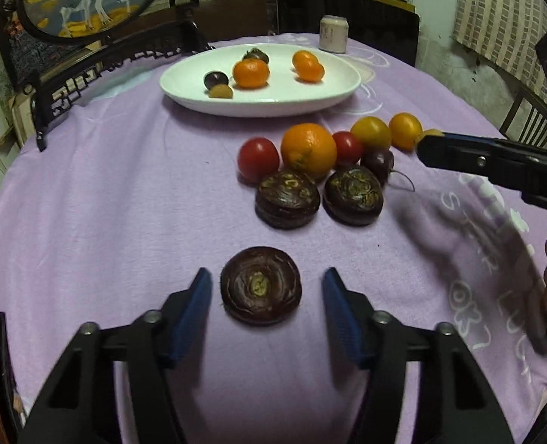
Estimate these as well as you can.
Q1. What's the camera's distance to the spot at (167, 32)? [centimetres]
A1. 32.0cm.

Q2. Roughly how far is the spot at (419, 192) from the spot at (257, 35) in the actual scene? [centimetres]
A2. 115.6cm.

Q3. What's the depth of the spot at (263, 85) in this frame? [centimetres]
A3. 26.1cm.

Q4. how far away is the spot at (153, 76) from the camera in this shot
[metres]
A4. 0.338m.

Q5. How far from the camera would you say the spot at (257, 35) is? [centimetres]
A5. 87.4cm.

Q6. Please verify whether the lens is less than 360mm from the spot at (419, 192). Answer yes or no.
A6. Yes.

